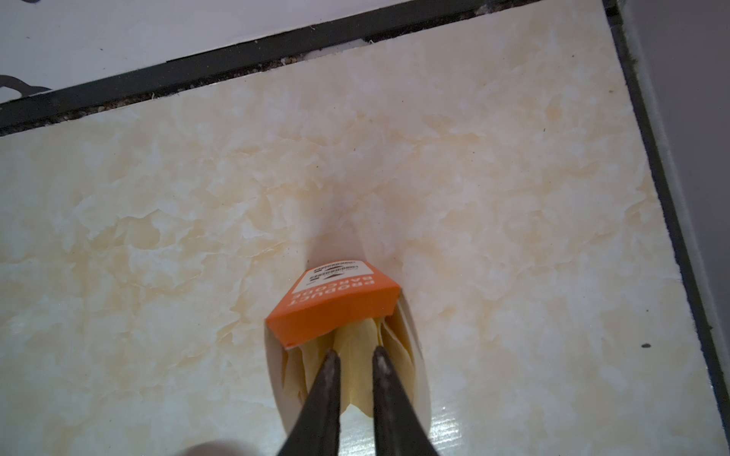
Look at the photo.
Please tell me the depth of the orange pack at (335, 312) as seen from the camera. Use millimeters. 98
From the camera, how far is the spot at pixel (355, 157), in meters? 0.216
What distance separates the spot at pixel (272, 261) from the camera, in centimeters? 21.1
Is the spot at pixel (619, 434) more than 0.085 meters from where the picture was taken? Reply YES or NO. YES.
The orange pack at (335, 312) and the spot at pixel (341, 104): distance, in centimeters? 17.2
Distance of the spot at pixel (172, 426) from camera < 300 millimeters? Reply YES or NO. YES.
